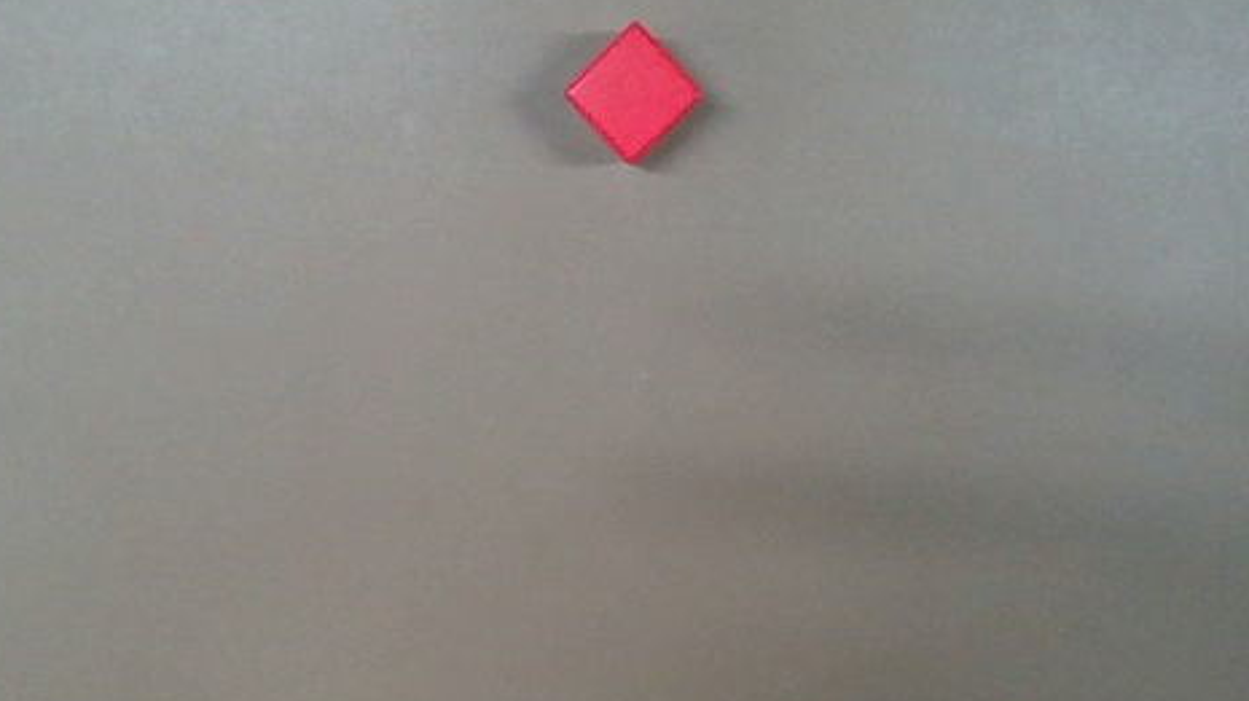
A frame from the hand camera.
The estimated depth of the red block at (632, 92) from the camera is 512 mm.
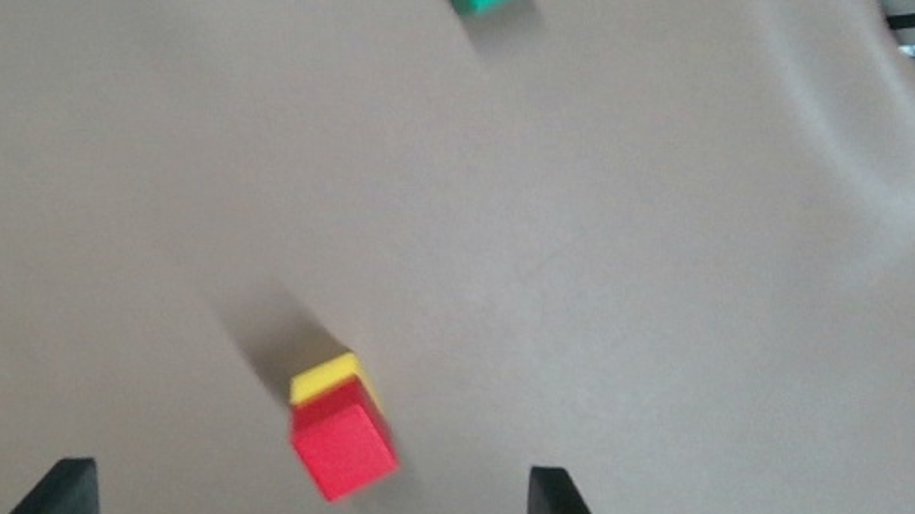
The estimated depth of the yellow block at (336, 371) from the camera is 507 mm.
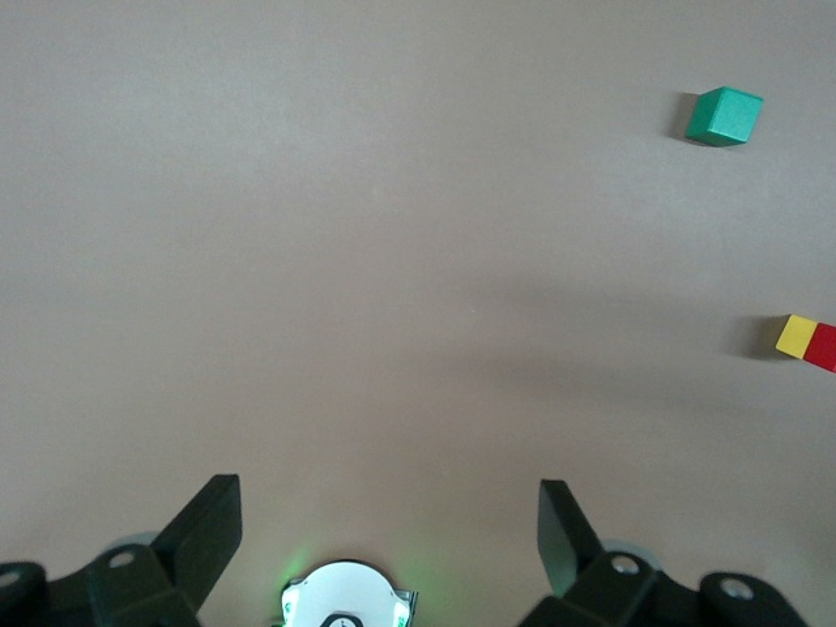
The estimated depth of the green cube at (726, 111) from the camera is 554 mm.
